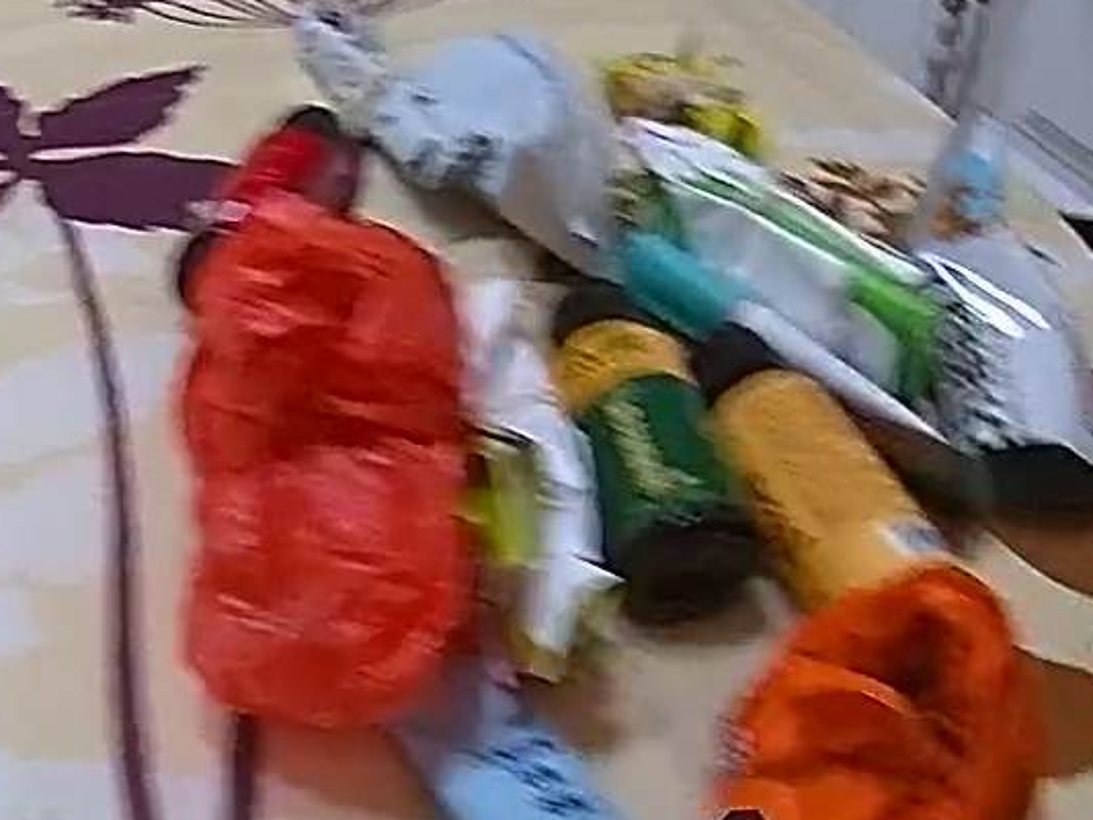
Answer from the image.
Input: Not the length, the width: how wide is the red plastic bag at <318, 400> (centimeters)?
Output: Roughly 4.2 centimeters.
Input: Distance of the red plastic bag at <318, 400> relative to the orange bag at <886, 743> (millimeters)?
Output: Estimated: 88 millimeters.
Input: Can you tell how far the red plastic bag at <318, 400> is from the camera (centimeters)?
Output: It's about 17.4 centimeters away.
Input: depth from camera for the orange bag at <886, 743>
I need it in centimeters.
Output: The orange bag at <886, 743> sits about 13.9 centimeters away.
